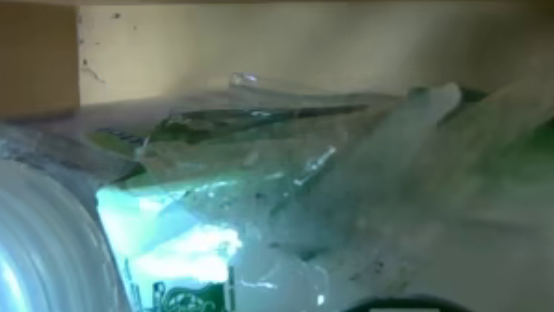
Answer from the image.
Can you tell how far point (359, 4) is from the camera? Estimated at 189 mm.
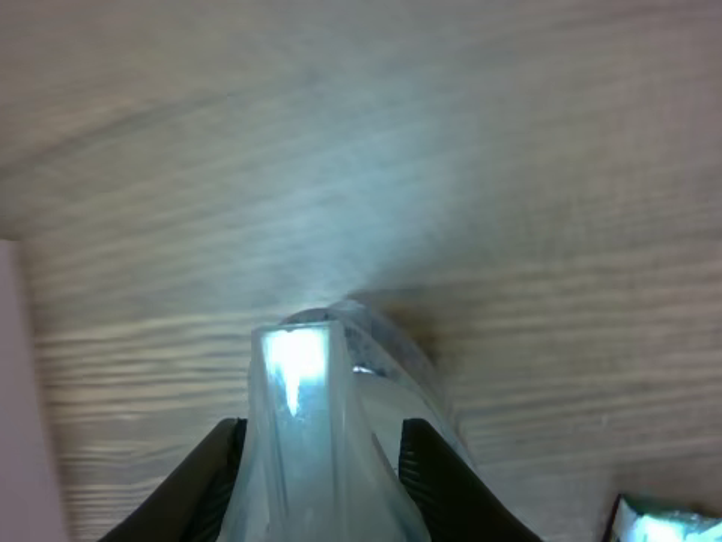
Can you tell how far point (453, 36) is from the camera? Estimated at 255 mm.
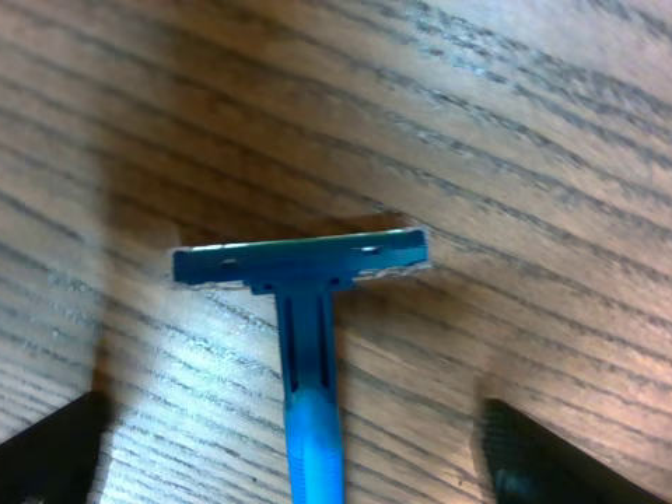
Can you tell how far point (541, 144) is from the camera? Estimated at 80 mm.
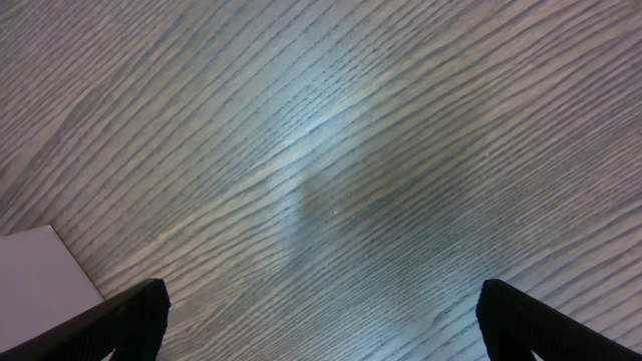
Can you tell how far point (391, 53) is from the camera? Estimated at 219 mm.
